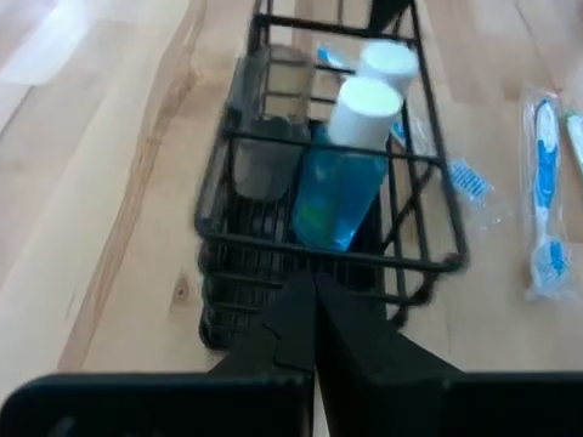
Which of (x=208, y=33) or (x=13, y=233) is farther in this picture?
(x=208, y=33)

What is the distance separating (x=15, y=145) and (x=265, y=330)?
1.053 ft

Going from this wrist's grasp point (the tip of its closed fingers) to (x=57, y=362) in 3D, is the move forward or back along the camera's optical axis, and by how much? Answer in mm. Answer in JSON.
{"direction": "forward", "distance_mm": 94}

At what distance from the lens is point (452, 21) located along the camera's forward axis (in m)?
0.458

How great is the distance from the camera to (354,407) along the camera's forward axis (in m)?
0.068

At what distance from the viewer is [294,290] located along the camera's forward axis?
0.309 ft

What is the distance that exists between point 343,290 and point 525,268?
0.216 metres

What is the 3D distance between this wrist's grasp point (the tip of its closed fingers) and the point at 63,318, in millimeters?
178

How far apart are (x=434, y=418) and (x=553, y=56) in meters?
0.510

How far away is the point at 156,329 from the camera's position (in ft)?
0.714

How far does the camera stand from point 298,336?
0.229 ft

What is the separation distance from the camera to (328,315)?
0.266ft

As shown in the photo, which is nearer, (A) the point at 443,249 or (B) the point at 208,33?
(A) the point at 443,249

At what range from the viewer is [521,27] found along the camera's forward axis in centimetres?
46.2

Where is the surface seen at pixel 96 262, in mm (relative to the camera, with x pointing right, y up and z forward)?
(-122, -28, 241)

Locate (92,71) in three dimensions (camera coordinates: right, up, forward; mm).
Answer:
(-191, 141, 368)

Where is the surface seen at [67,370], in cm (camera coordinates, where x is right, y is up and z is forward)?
(-11.9, -8.1, 20.1)

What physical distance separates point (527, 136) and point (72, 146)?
37.7 centimetres

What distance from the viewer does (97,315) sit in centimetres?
22.1

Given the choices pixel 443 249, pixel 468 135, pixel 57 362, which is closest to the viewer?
pixel 57 362

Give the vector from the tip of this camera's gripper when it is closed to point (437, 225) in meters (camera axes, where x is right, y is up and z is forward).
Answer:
(0.095, 0.015, 0.165)

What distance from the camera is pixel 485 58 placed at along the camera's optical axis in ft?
1.377

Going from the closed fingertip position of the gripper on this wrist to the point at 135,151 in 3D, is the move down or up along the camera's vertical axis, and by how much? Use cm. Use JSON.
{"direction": "up", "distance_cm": 7.3}

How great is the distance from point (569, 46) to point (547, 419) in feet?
1.759

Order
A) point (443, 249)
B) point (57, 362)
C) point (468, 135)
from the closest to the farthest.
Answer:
point (57, 362) → point (443, 249) → point (468, 135)

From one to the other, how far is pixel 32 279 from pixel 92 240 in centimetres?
4.1
